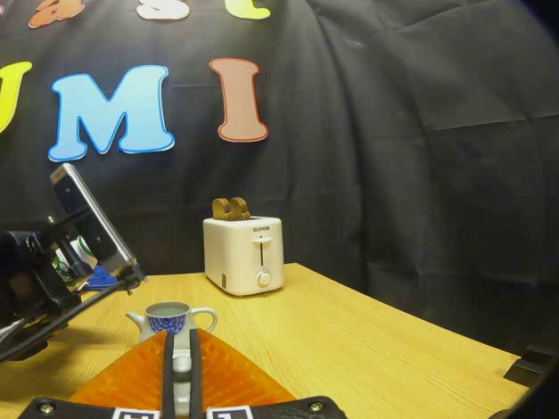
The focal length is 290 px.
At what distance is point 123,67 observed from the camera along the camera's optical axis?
0.674 metres

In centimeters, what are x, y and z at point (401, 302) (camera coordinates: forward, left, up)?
(64.8, -33.3, -25.2)

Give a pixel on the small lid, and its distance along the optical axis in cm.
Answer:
(182,365), 9.6 cm

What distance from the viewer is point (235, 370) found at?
0.322 feet

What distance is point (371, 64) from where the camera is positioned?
29.05 inches

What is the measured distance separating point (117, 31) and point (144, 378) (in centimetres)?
107.0

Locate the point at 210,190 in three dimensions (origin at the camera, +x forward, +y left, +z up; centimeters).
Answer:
(77.6, 18.9, 6.1)

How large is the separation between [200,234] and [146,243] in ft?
0.495

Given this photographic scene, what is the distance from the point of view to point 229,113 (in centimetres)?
79.8

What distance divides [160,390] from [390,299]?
709 mm

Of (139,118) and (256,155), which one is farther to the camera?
(256,155)

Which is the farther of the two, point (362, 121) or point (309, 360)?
point (362, 121)

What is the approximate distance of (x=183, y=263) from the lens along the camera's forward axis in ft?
2.437

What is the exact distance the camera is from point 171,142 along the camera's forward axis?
71.6 centimetres

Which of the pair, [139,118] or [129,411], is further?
[139,118]

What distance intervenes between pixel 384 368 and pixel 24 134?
0.965 metres

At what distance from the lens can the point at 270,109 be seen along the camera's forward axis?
85.6 centimetres

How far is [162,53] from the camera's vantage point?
0.731 metres
